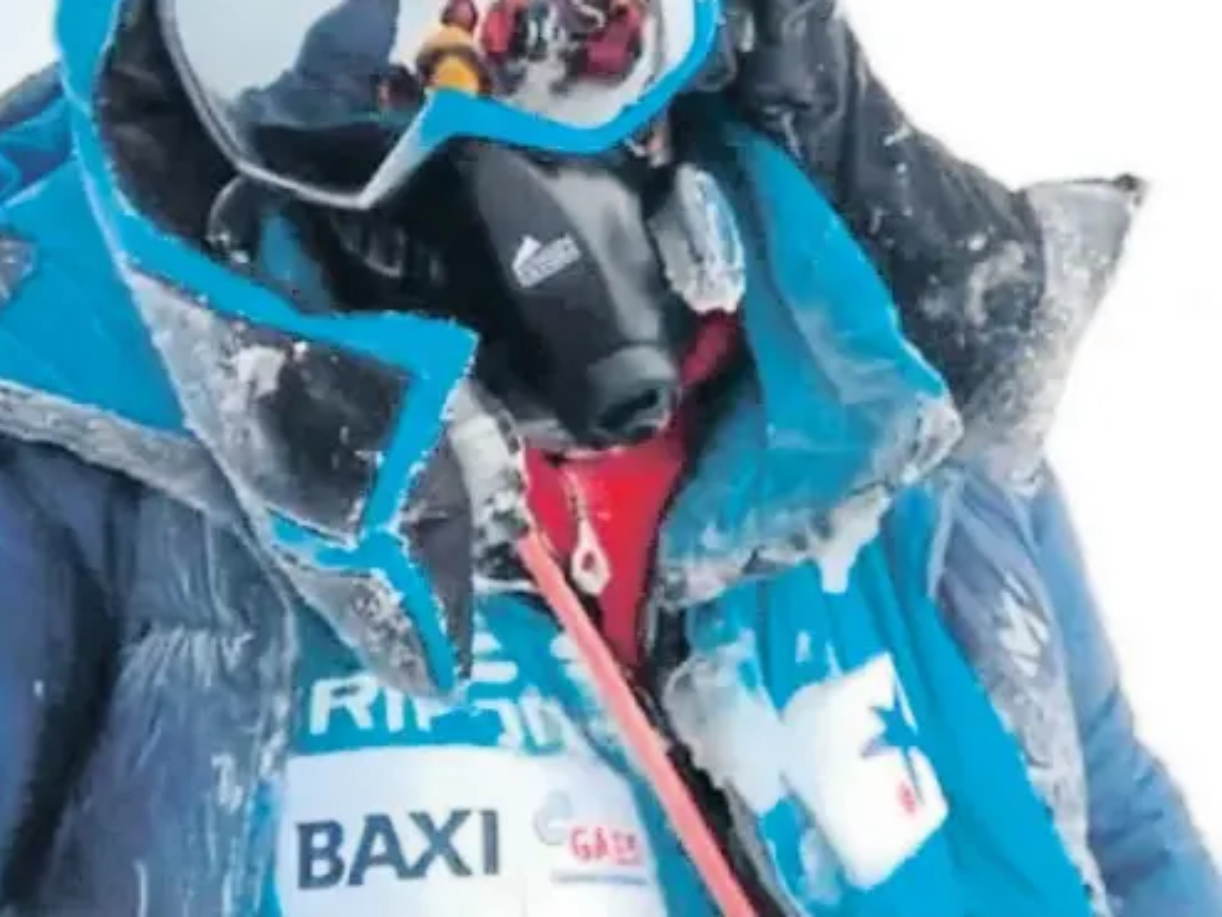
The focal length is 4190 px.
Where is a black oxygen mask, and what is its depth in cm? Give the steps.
Location: (576, 291)
Opposite edges: (501, 147), (648, 437)
Apparent size = √((648 - 501)² + (437 - 147)²) = 325 px
True size ≈ 11.0 cm
Distance from the camera = focal length · true size / apparent size = 4190 · 11.0 / 325 = 141.8 cm
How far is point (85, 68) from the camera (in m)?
1.351
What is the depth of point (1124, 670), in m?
1.596
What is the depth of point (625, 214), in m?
1.430
